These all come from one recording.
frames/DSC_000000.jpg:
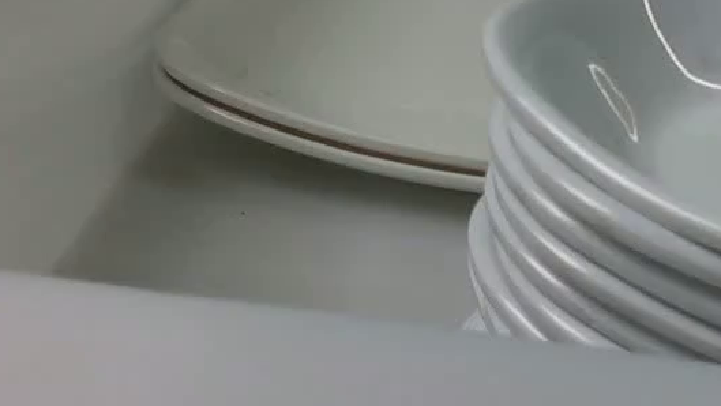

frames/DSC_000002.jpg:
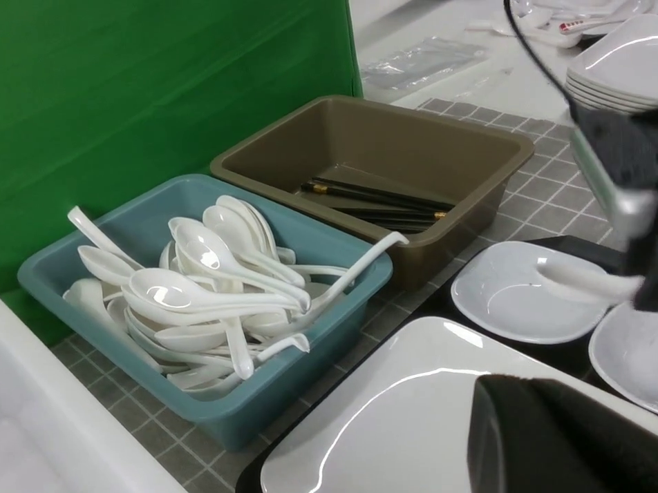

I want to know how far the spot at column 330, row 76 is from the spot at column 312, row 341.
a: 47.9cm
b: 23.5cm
a
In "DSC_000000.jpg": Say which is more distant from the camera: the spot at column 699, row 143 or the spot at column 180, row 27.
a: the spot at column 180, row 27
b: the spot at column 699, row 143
a
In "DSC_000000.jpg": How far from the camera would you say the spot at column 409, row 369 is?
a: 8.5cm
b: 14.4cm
b
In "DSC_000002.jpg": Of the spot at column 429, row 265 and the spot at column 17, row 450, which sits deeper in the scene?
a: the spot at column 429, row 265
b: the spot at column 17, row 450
a
